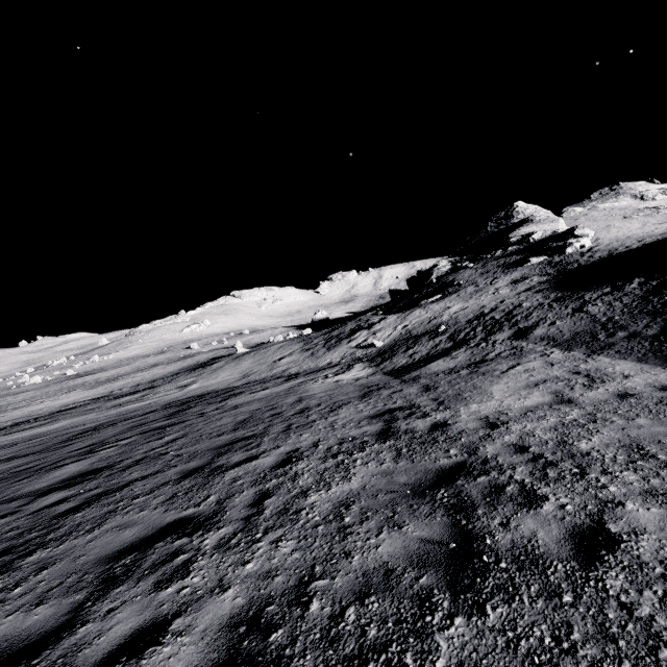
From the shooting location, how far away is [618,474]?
4.02 meters

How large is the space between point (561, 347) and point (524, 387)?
17.9 ft

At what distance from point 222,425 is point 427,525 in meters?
8.92

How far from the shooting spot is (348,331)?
102 ft

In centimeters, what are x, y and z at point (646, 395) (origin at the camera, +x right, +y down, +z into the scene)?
(659, 130, 702)

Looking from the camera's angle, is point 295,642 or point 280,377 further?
point 280,377

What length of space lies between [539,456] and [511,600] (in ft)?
9.22

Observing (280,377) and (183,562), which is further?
(280,377)

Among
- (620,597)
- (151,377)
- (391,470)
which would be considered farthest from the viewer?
(151,377)

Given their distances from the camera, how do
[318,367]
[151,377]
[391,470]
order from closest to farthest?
[391,470], [318,367], [151,377]

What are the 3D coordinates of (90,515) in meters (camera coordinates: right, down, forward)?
(-4.31, 3.22, 5.91)

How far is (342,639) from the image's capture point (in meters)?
2.52

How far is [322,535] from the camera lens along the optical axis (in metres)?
3.95

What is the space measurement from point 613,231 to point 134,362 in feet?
271

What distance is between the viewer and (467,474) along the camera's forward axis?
4734 mm

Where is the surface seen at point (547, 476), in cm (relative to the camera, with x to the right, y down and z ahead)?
(273, 183, 425)

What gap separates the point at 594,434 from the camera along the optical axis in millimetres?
5379

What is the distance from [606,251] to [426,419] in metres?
33.7

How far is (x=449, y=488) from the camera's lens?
4453mm

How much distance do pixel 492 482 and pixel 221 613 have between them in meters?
3.45

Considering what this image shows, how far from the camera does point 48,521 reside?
6047 mm

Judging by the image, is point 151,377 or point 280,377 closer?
point 280,377

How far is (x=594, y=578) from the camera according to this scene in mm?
2611
